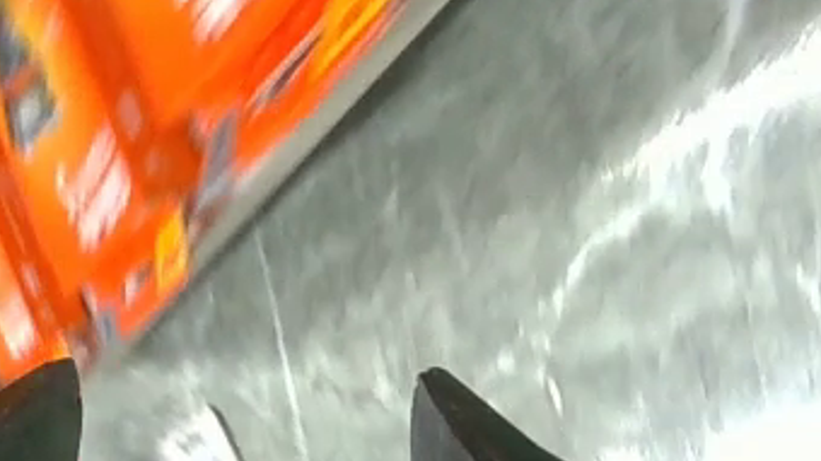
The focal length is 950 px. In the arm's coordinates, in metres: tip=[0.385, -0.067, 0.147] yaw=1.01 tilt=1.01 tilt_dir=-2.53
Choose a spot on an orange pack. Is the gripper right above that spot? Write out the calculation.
Orange pack: at (49, 97)
Going straight down, the gripper lands at: (756, 175)
Error right in the picture ≈ -0.193 m
Error up in the picture ≈ -0.021 m (measured in the arm's xy plane; from this camera angle, the point appears above the landing spot)
Picture right, in the arm's axes = (cos(yaw), sin(yaw)) = (cos(1.01), sin(1.01)) = (0.532, 0.847)
Picture up, in the arm's axes = (-sin(yaw), cos(yaw)) = (-0.847, 0.532)
Move = error right × picture right + error up × picture up = -0.193 × (0.532, 0.847) + (-0.021) × (-0.847, 0.532) = (-0.085, -0.175) m
New position = tip + move = (0.385, -0.067) + (-0.085, -0.175) = (0.300, -0.242) m
Distance to move = √((-0.085)² + (-0.175)²) = 0.195 m
Lined up (within 0.02 m)? 0.195 ≥ 0.02, so no
